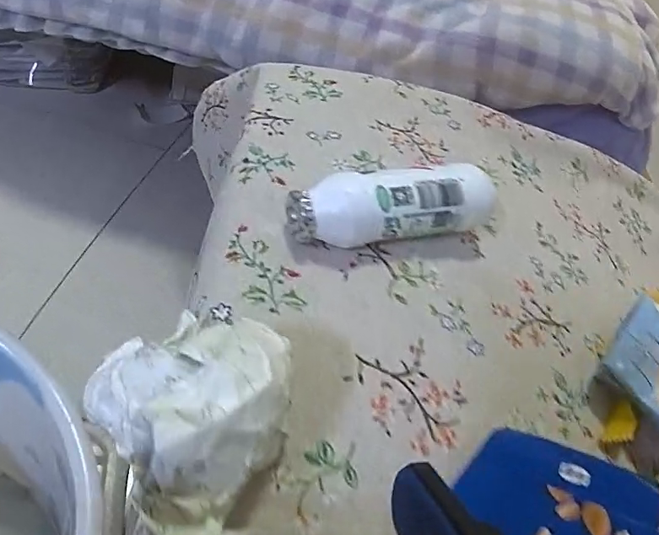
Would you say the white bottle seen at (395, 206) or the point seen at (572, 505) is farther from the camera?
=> The white bottle.
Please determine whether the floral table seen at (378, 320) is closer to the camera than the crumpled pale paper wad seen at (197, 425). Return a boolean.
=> False
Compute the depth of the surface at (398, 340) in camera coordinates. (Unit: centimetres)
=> 23.4 centimeters.
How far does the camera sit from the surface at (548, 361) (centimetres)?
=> 26.4 centimeters.
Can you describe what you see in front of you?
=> I see a surface covered in floral cloth with a bottle, a crumpled pale wad and a blue object on it, beside a checked bedspread.
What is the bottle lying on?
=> The bottle is lying on the floral cloth.
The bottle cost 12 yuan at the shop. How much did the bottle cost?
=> The bottle cost 12 yuan.
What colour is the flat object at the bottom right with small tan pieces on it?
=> Dark blue
